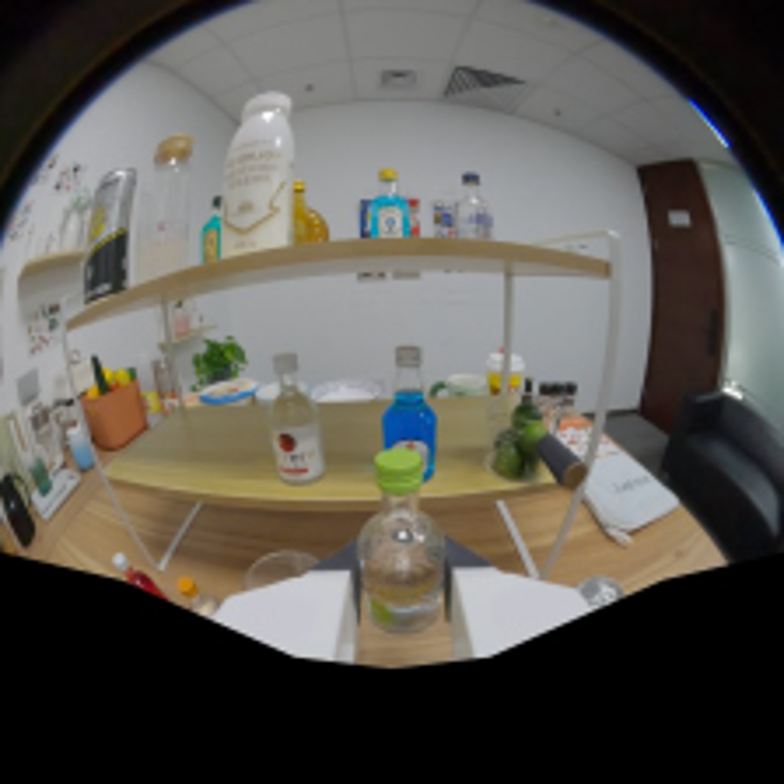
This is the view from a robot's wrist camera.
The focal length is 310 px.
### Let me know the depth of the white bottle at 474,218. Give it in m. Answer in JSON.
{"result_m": 0.244}

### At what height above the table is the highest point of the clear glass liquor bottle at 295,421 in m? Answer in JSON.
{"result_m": 0.254}

